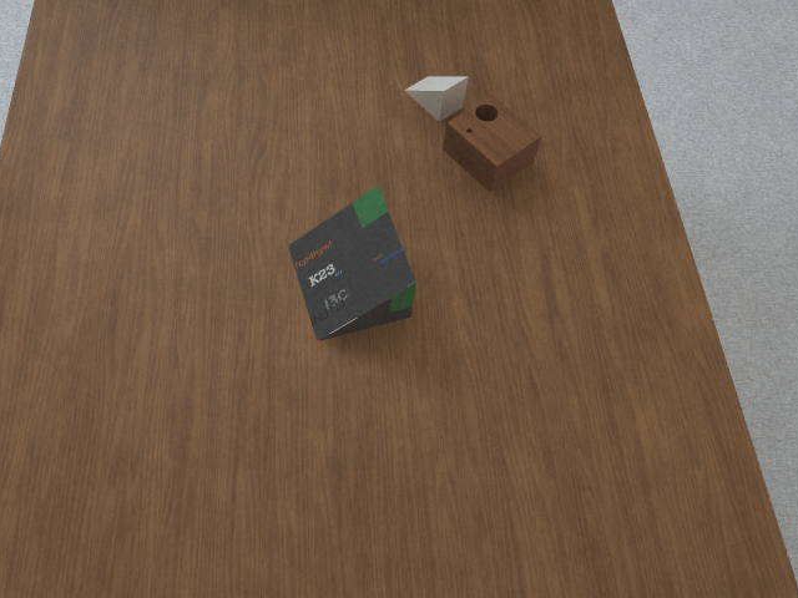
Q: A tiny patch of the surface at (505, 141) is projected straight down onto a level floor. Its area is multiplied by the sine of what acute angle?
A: 90 degrees
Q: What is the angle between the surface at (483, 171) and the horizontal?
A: 90 degrees
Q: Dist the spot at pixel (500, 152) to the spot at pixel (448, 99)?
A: 4.6 inches
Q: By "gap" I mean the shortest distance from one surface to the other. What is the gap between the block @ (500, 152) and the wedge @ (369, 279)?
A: 5.7 inches
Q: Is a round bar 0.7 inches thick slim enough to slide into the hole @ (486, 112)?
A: yes
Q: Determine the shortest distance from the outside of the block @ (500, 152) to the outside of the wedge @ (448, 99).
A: 1.5 inches
